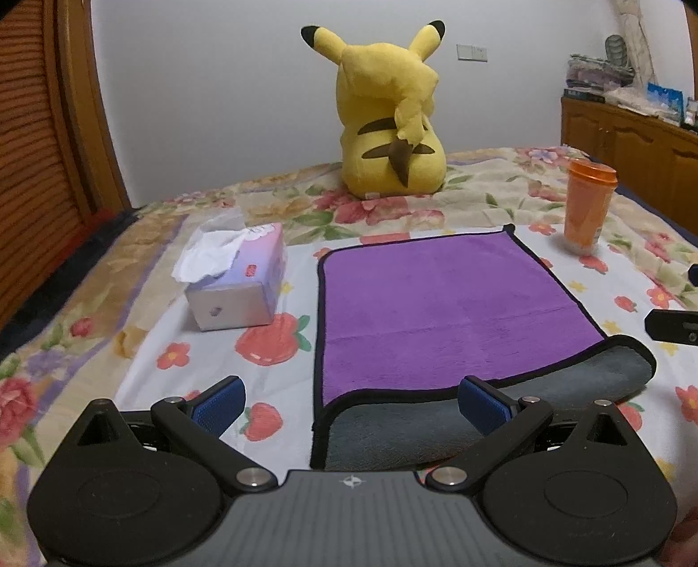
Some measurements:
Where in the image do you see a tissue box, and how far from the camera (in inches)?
(237, 279), 13.0 inches
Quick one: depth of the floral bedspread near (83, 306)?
16.7 inches
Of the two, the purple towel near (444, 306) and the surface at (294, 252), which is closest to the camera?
the purple towel near (444, 306)
